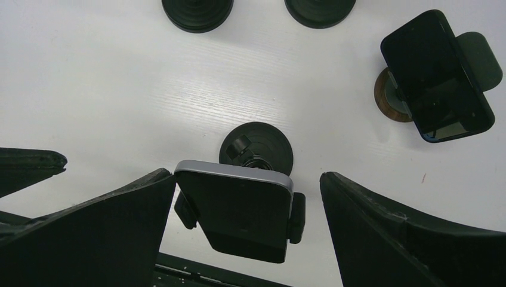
The black base plate @ (197, 15) lies, in relation to the black phone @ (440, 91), on the left side of it in the image.
To bring the low stand @ (475, 46) to the horizontal middle of the image, push it to the left.
The way the black phone must go, vertically in the frame, to land at the black base plate @ (197, 15) is up.
